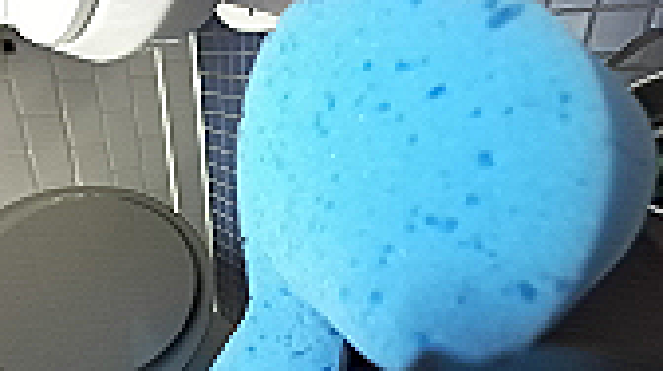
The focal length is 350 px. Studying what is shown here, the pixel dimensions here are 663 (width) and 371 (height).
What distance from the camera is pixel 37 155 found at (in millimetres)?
770

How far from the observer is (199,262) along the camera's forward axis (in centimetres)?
21.0

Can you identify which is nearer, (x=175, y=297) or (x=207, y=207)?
(x=175, y=297)

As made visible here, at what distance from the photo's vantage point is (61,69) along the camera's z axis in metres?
0.764

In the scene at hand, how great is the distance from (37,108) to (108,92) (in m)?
0.150

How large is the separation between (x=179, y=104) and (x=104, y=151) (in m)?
0.233

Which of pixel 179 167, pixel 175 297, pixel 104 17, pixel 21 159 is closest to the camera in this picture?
pixel 175 297

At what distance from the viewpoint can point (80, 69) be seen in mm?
792

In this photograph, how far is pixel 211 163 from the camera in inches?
41.03

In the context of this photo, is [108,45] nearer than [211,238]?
Yes

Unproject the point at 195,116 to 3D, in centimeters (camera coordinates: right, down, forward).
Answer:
(-37.4, -21.3, 101.7)

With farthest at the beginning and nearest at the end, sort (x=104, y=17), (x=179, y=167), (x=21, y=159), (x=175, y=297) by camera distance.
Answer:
(x=179, y=167) → (x=21, y=159) → (x=104, y=17) → (x=175, y=297)

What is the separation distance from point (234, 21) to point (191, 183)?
503 mm

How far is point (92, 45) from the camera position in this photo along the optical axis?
375mm

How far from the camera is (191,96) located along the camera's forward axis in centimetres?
99.2

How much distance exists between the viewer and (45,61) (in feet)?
2.427

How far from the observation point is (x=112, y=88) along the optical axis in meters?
0.850

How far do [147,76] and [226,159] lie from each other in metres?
0.294

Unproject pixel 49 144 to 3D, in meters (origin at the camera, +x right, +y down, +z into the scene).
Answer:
(-0.623, -0.102, 0.782)

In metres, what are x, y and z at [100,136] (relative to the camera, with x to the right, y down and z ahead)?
(-0.552, -0.131, 0.855)

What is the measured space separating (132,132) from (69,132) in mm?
141

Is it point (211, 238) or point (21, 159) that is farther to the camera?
point (211, 238)

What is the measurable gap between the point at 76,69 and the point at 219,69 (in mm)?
318
